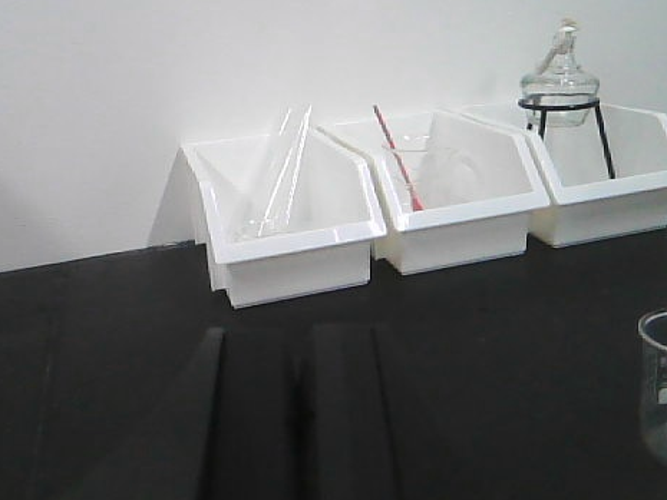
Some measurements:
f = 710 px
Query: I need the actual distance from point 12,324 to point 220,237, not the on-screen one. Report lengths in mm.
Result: Just about 211mm.
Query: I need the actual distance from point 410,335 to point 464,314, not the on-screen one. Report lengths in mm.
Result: Just about 56mm.
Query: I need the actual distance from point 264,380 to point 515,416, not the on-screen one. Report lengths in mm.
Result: Just about 393mm.
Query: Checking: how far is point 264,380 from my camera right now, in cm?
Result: Roughly 10.1cm from the viewpoint.
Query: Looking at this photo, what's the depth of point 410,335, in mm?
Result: It's 566mm away.
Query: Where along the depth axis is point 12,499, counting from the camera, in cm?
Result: 41.7cm, roughly.
